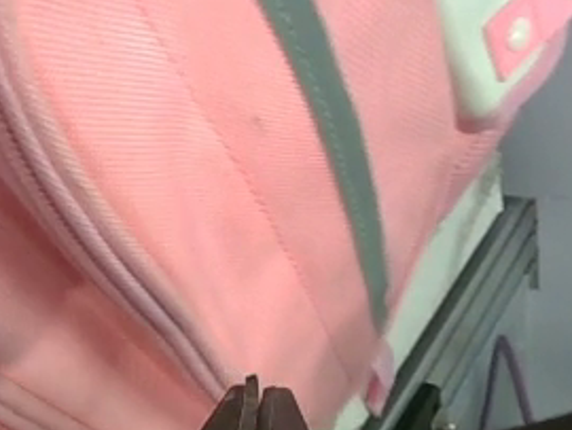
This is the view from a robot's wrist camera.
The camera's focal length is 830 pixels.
**i need the depth for the surface at column 106, row 231
Measure in centimeters. Answer in JSON.**
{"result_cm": 13.8}

**From the camera, how far is the surface at column 484, row 39, in centimeters? Answer in JSON.**
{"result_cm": 30.5}

**Would you say the surface at column 488, row 174 or the surface at column 242, row 225 is farther from the camera? Answer in JSON.**
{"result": "surface at column 488, row 174"}

**what is distance of the surface at column 524, row 45 to the camera
Measure in centimeters. Answer in JSON.**
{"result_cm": 32.4}

**farther from camera: the surface at column 49, row 37 than the surface at column 437, row 85? Answer in JSON.**
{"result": false}

**Report the point-to-point distance between the surface at column 484, row 39 and the surface at column 49, row 37. Measure in centimeters. Answer in JSON.**
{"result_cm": 20.9}

